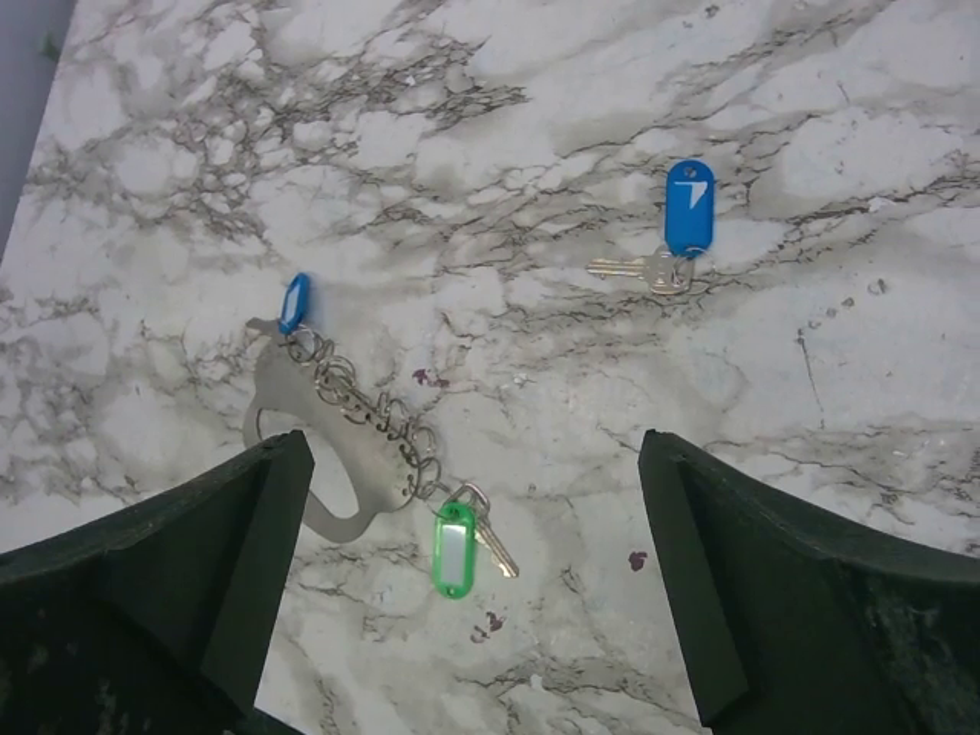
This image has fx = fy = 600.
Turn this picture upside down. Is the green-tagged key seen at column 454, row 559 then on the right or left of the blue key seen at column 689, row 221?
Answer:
Right
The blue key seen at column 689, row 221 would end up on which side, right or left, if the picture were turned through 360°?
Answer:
Right
